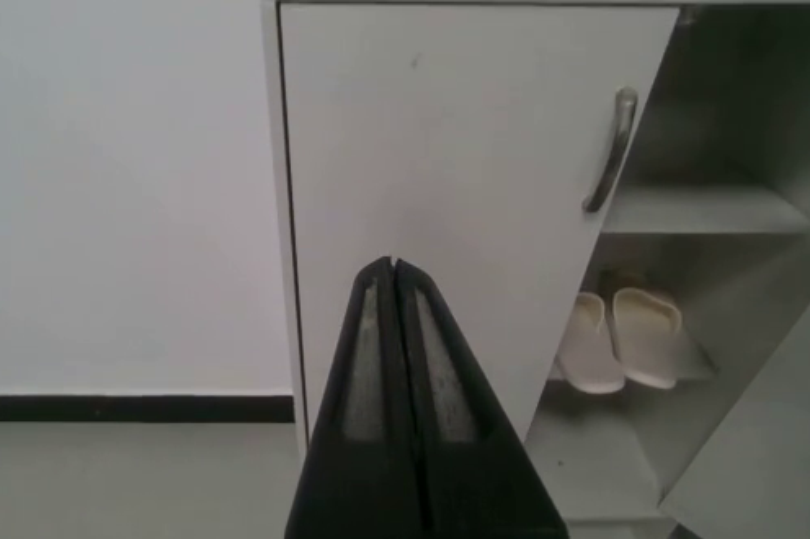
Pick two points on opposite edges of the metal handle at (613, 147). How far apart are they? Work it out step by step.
Real size ~ 9.5 cm
Opposite edges: (595, 212), (631, 88)
Size in the image = sqrt((631 - 595)**2 + (212 - 88)**2) = 129 px
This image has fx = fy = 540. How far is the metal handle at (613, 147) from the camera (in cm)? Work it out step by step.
Distance = focal length * real size / size in the image = 540 * 9.5 / 129 = 39.8 cm
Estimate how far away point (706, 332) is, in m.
0.702
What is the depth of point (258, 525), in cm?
91.2
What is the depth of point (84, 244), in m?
0.797
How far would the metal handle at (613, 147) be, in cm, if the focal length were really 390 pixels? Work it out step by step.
Distance = focal length * real size / size in the image = 390 * 9.5 / 129 = 28.7 cm
